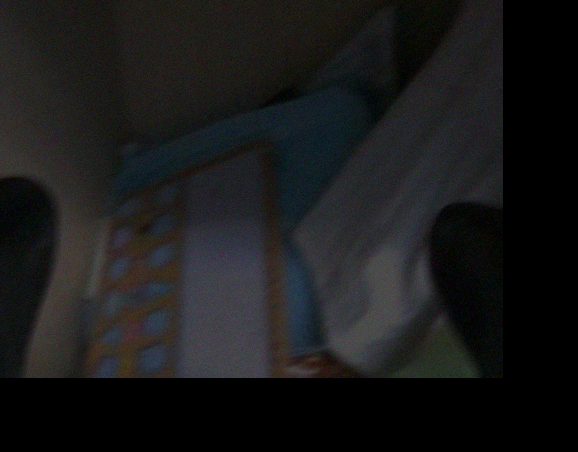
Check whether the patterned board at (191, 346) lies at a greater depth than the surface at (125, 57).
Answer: No
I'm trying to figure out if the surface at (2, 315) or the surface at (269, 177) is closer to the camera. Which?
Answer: The surface at (2, 315)
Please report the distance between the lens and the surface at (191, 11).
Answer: 60.2 cm
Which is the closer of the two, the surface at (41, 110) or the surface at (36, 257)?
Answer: The surface at (36, 257)
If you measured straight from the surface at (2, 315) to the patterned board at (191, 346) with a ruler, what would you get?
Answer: 44.3 cm
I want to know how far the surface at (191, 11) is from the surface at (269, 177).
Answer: 18.9 cm
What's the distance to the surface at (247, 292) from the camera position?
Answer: 50.8 cm
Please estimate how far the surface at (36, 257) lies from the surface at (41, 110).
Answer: 42.4 cm
